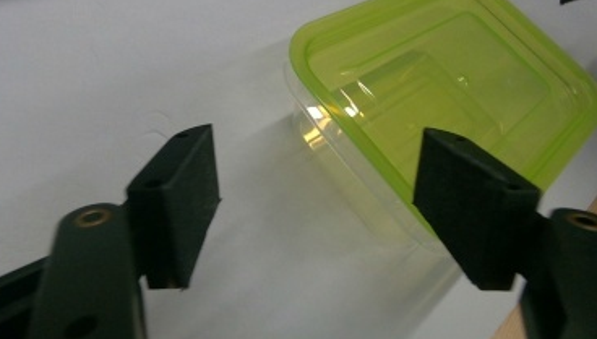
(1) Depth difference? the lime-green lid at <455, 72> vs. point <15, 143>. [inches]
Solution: 3.8
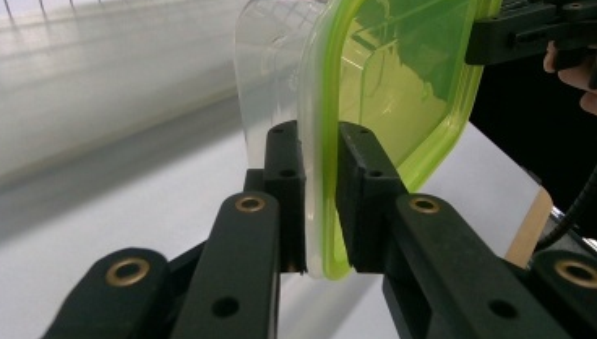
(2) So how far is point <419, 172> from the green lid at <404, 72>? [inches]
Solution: 2.1
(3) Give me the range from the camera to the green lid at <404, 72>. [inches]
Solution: 7.0
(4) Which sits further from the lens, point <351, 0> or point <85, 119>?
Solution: point <85, 119>
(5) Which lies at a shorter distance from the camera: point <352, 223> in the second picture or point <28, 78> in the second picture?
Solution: point <352, 223> in the second picture
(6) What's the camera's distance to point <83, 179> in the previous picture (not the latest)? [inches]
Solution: 5.4
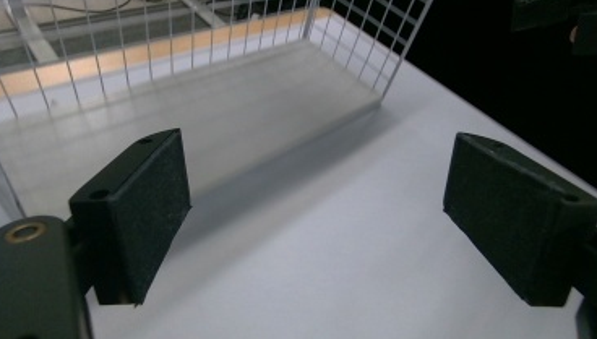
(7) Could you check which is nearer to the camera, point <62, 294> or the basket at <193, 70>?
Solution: point <62, 294>
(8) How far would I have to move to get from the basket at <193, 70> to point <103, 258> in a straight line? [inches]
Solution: 14.5
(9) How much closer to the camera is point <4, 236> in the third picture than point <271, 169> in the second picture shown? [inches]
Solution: 0.8
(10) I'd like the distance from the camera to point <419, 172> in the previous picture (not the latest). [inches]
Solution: 7.5
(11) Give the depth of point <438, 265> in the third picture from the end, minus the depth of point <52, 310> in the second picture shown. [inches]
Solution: -1.3
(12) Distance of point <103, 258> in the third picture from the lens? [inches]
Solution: 2.8
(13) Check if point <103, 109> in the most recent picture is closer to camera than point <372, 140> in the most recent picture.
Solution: Yes.
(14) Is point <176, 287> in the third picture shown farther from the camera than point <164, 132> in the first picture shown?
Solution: Yes.
